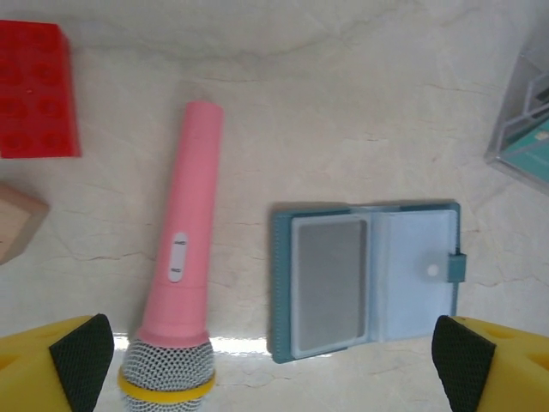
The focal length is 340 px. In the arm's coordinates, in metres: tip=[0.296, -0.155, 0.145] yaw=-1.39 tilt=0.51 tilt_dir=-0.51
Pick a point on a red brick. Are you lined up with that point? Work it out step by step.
Red brick: pixel (34, 90)
Spot straight below the gripper: (210, 260)
Gap right in the picture ≈ -0.082 m
Gap up in the picture ≈ 0.087 m
Picture right, in the arm's axes = (cos(yaw), sin(yaw)) = (cos(-1.39), sin(-1.39)) = (0.180, -0.984)
Picture up, in the arm's axes = (-sin(yaw), cos(yaw)) = (0.984, 0.180)
Move = gap right * picture right + gap up * picture up = -0.082 * (0.180, -0.984) + 0.087 * (0.984, 0.180) = (0.071, 0.096) m
Goal = tip + move = (0.296, -0.155) + (0.071, 0.096) = (0.367, -0.059) m
Length of the move = sqrt(0.071^2 + 0.096^2) = 0.119 m
Lined up (within 0.02 m)? 0.119 >= 0.02, so no
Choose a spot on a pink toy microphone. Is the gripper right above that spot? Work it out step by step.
Pink toy microphone: pixel (184, 239)
Spot straight below the gripper: (210, 260)
Gap right in the picture ≈ -0.014 m
Gap up in the picture ≈ 0.013 m
Picture right, in the arm's axes = (cos(yaw), sin(yaw)) = (cos(-1.39), sin(-1.39)) = (0.180, -0.984)
Picture up, in the arm's axes = (-sin(yaw), cos(yaw)) = (0.984, 0.180)
Move = gap right * picture right + gap up * picture up = -0.014 * (0.180, -0.984) + 0.013 * (0.984, 0.180) = (0.010, 0.016) m
Goal = tip + move = (0.296, -0.155) + (0.010, 0.016) = (0.306, -0.139) m
Length of the move = sqrt(0.010^2 + 0.016^2) = 0.019 m
Lined up (within 0.02 m)? 0.019 < 0.02, so yes
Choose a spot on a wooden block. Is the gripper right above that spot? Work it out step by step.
Wooden block: pixel (17, 218)
Spot straight below the gripper: (210, 260)
Gap right in the picture ≈ -0.089 m
Gap up in the picture ≈ 0.026 m
Picture right, in the arm's axes = (cos(yaw), sin(yaw)) = (cos(-1.39), sin(-1.39)) = (0.180, -0.984)
Picture up, in the arm's axes = (-sin(yaw), cos(yaw)) = (0.984, 0.180)
Move = gap right * picture right + gap up * picture up = -0.089 * (0.180, -0.984) + 0.026 * (0.984, 0.180) = (0.010, 0.092) m
Goal = tip + move = (0.296, -0.155) + (0.010, 0.092) = (0.306, -0.063) m
Length of the move = sqrt(0.010^2 + 0.092^2) = 0.093 m
Lined up (within 0.02 m)? 0.093 >= 0.02, so no
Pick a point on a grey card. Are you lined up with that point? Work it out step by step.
Grey card: pixel (328, 284)
Spot straight below the gripper: (210, 260)
Gap right in the picture ≈ 0.082 m
Gap up in the picture ≈ -0.026 m
Picture right, in the arm's axes = (cos(yaw), sin(yaw)) = (cos(-1.39), sin(-1.39)) = (0.180, -0.984)
Picture up, in the arm's axes = (-sin(yaw), cos(yaw)) = (0.984, 0.180)
Move = gap right * picture right + gap up * picture up = 0.082 * (0.180, -0.984) + (-0.026) * (0.984, 0.180) = (-0.011, -0.085) m
Goal = tip + move = (0.296, -0.155) + (-0.011, -0.085) = (0.285, -0.240) m
Length of the move = sqrt((-0.011)^2 + (-0.085)^2) = 0.086 m
Lined up (within 0.02 m)? 0.086 >= 0.02, so no
